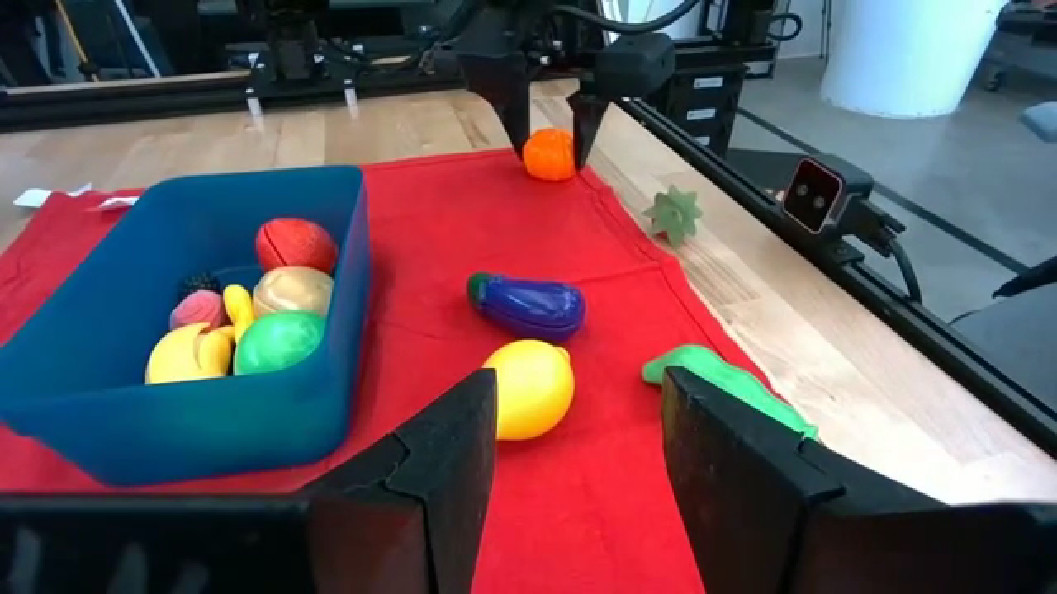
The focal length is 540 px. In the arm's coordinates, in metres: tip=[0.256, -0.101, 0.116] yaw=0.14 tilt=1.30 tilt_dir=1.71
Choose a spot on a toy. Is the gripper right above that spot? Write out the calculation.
Toy: at (549, 155)
Spot straight below the gripper: below the image
Gap right in the image ≈ 0.003 m
Gap up in the image ≈ 0.356 m
Image right, in the arm's axes = (cos(yaw), sin(yaw)) = (cos(0.14), sin(0.14)) = (0.990, 0.140)
Image up, in the arm's axes = (-sin(yaw), cos(yaw)) = (-0.140, 0.990)
Move = gap right · image right + gap up · image up = 0.003 · (0.990, 0.140) + 0.356 · (-0.140, 0.990) = (-0.047, 0.353) m
Goal = tip + move = (0.256, -0.101) + (-0.047, 0.353) = (0.209, 0.252) m
Length of the move = √((-0.047)² + 0.353²) = 0.356 m
Lined up (within 0.02 m)? 0.356 ≥ 0.02, so no
